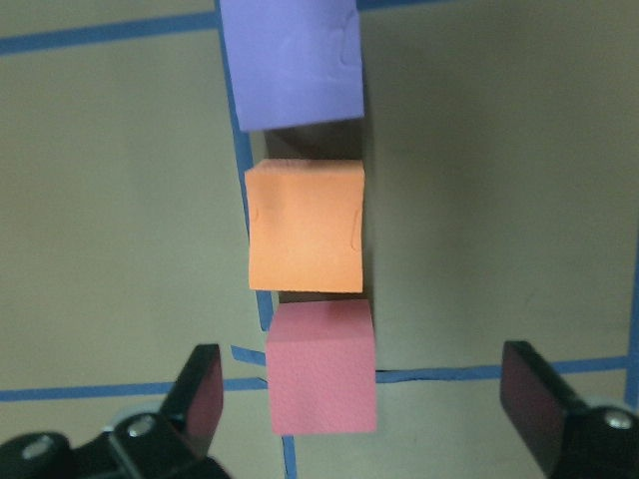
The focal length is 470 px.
To bring the tool in line with the orange block, nudge it left.
In the wrist view, the vertical jog that puts the tool tip in line with the orange block is 41 mm up.
The remaining forward travel before the fingers are even with the orange block is 80 mm.
